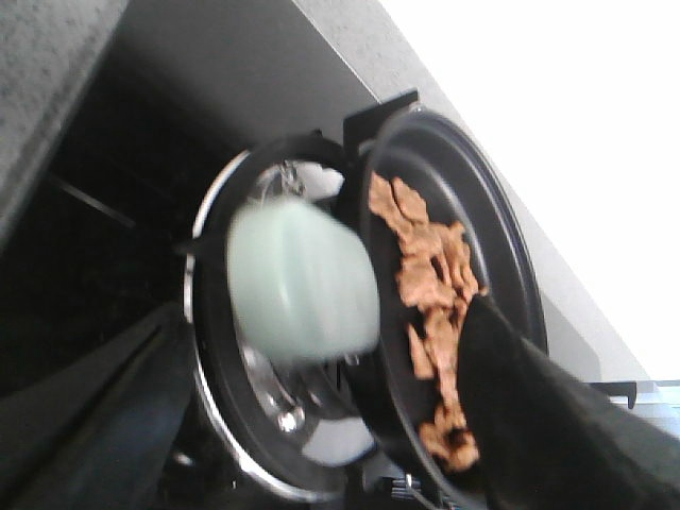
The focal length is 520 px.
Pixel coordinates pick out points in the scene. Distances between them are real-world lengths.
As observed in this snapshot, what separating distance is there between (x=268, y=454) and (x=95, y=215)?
11.3 centimetres

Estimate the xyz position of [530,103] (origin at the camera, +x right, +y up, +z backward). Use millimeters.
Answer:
(176, 119, -487)

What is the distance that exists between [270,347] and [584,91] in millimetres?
456

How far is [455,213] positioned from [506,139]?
11.52 inches

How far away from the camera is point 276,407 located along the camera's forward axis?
218mm

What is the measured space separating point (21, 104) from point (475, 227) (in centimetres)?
21.4

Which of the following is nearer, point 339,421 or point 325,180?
point 339,421

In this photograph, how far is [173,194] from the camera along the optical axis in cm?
21.4

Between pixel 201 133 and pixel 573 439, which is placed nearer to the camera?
pixel 573 439

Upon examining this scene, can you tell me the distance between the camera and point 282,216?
10.2 centimetres

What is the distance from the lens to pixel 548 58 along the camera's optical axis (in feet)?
1.448

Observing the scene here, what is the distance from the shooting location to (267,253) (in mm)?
97

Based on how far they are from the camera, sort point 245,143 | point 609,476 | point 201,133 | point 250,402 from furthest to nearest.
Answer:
1. point 245,143
2. point 201,133
3. point 250,402
4. point 609,476

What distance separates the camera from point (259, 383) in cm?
21.4

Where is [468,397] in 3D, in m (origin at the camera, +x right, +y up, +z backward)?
(0.026, -0.034, -0.106)

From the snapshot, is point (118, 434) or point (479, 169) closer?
point (118, 434)

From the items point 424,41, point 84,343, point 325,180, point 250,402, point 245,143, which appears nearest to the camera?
point 84,343

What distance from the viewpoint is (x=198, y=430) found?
7.88 inches

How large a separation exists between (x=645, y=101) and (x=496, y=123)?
0.127 meters

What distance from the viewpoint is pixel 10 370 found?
156 mm

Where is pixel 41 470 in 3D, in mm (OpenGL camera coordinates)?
(-36, -29, -63)

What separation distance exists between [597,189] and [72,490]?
24.03 inches

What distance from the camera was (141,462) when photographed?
8.4 cm
